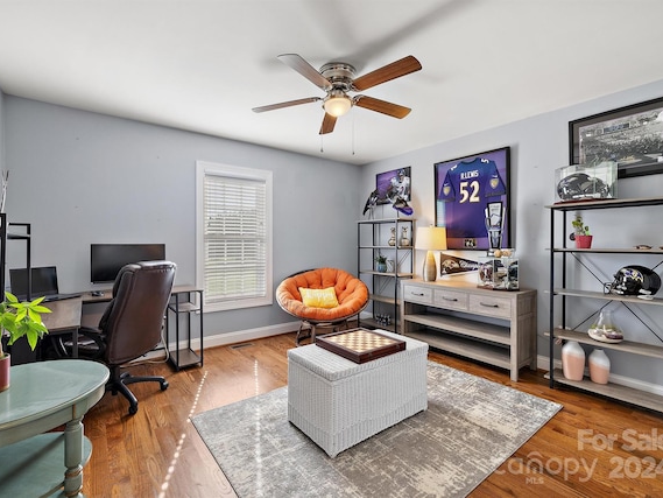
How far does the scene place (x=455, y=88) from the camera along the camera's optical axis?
2.67 m

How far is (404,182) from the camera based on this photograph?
4.54 metres

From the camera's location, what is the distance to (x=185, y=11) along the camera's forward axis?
1.77 metres

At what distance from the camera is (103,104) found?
115 inches

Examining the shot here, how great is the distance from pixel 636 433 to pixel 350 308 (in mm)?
2496

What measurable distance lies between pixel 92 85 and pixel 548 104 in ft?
12.9

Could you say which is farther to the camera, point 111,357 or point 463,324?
point 463,324

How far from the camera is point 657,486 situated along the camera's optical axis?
5.56ft

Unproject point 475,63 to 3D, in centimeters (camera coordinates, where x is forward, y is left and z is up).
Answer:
(231, -102, 131)

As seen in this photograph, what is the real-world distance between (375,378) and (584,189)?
229cm

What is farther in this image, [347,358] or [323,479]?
[347,358]

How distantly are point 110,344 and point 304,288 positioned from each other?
7.74 feet

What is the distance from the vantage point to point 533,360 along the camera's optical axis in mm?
3234

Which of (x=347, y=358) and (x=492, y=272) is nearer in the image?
(x=347, y=358)

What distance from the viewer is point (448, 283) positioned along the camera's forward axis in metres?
3.64

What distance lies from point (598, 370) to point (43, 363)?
3718 mm

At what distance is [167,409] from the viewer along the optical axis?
2.40 metres

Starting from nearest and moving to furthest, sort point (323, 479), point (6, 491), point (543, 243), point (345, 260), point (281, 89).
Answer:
point (6, 491) → point (323, 479) → point (281, 89) → point (543, 243) → point (345, 260)

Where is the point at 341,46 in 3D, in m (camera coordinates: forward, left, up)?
(2.08, -0.06, 1.30)

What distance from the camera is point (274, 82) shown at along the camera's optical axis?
2530 millimetres

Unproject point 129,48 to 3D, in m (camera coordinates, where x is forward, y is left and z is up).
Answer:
(2.09, 1.32, 1.31)

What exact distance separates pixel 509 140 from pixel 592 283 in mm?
1609

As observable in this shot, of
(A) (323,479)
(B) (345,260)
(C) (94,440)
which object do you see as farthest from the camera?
(B) (345,260)
